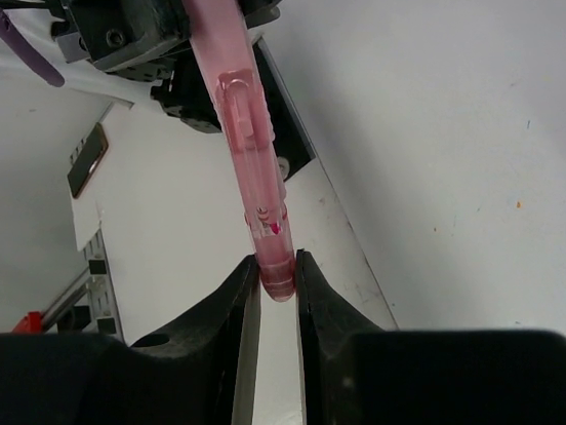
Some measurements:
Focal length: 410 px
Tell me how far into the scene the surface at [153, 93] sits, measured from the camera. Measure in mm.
Roughly 390mm from the viewpoint.

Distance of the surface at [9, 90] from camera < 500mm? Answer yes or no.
no

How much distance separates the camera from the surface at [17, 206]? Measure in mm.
Roughly 1003mm from the viewpoint.

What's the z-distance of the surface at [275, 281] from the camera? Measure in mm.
I'd say 136mm.

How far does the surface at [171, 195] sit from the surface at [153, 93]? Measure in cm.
It comes to 26.8cm.

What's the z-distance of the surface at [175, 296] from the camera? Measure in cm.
60.5cm or so.

